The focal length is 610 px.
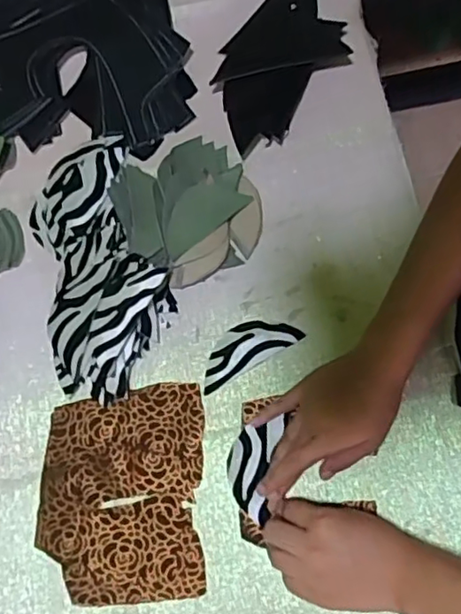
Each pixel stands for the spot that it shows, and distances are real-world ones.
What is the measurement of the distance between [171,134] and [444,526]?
1.480 ft

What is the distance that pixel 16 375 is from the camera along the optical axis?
0.58 m

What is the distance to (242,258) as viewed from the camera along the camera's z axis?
584 millimetres

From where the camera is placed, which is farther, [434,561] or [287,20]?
[287,20]

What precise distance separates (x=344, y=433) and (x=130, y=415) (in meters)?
0.19

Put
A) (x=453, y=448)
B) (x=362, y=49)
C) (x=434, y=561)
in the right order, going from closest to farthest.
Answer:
(x=434, y=561), (x=453, y=448), (x=362, y=49)

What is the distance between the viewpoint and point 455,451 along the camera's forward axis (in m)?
0.52

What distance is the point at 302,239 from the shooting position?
590 mm

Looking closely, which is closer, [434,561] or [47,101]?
[434,561]

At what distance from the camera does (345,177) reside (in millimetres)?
599

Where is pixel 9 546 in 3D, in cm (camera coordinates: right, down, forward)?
(-18.9, 20.5, 53.7)

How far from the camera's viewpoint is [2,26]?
2.069 ft

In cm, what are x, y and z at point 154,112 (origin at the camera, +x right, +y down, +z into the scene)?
(-7.7, -20.1, 62.4)

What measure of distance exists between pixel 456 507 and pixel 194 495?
22.4cm

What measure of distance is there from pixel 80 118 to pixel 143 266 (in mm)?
200

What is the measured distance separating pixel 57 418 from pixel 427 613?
34.6 centimetres

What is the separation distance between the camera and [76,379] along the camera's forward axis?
555mm

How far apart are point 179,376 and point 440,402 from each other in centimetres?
23.7

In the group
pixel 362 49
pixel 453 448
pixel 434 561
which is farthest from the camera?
pixel 362 49

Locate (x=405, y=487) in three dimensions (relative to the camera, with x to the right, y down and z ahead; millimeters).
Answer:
(152, 155, 518)

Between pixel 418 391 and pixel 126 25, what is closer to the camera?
pixel 418 391

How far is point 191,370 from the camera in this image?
0.56m

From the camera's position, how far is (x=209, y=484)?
534 mm
